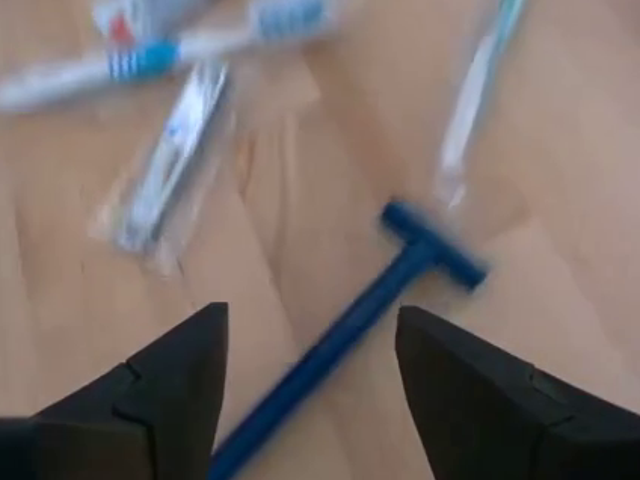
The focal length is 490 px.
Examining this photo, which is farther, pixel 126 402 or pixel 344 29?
pixel 344 29

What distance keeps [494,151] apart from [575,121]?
3.2 centimetres

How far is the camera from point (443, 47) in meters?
0.205

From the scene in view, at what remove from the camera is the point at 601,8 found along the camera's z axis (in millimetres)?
205

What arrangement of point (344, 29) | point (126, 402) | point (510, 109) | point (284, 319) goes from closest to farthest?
1. point (126, 402)
2. point (284, 319)
3. point (510, 109)
4. point (344, 29)

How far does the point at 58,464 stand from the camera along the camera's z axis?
0.122ft

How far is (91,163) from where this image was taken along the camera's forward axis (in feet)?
0.654

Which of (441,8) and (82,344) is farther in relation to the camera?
(441,8)

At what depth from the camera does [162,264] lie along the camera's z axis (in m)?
0.181

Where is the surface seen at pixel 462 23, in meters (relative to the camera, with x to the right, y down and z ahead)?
(0.058, -0.089, 0.208)

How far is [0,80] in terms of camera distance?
220mm

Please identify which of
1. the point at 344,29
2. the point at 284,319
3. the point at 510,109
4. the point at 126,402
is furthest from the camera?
the point at 344,29

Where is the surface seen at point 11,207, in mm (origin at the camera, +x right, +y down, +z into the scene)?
(-130, -14, 195)

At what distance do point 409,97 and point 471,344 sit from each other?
135 millimetres

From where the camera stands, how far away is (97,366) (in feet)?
0.556

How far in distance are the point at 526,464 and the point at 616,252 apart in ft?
0.428

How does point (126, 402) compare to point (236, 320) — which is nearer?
point (126, 402)

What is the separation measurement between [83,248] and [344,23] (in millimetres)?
145

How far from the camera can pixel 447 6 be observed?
21.2 cm

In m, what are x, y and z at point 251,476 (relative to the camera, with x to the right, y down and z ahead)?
(-0.022, 0.075, 0.154)

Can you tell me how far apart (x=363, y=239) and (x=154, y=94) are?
0.367ft

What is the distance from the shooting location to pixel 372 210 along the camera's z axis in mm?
182

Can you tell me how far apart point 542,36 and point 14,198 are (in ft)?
0.743
